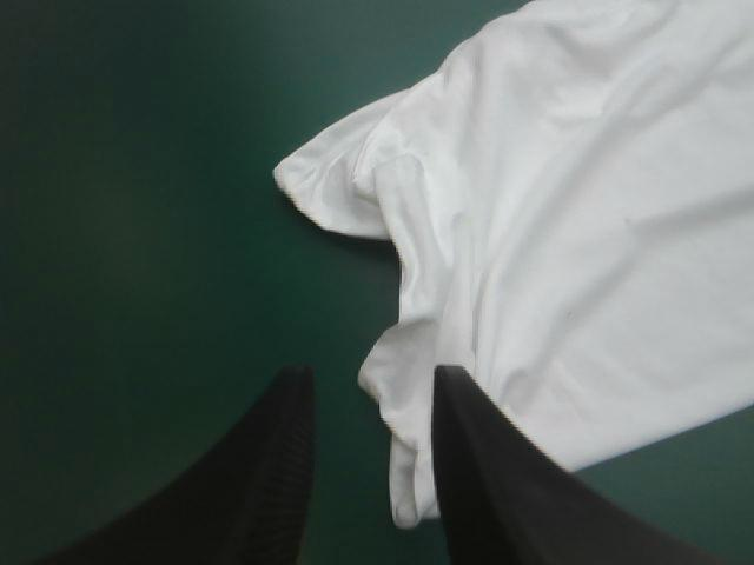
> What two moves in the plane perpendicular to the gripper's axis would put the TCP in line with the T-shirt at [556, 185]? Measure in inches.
right by 5.1 inches and down by 1.1 inches
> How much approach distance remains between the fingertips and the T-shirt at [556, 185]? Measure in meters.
0.295 meters
